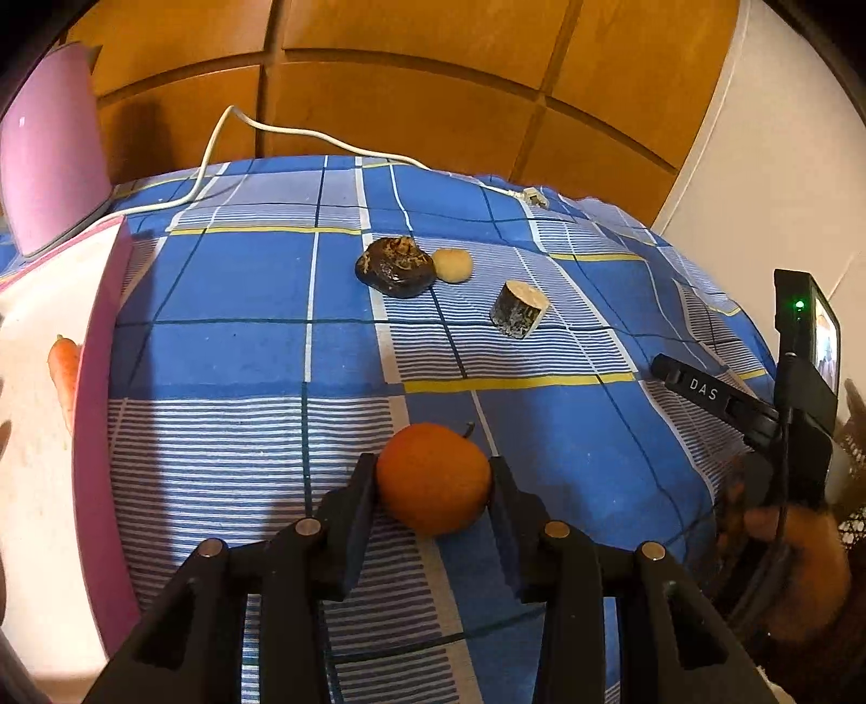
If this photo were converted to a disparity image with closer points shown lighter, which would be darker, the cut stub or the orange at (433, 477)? The cut stub.
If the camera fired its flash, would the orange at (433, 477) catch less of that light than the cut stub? No.
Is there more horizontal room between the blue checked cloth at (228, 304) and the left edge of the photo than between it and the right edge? No.
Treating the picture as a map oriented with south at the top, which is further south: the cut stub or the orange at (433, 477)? The cut stub.
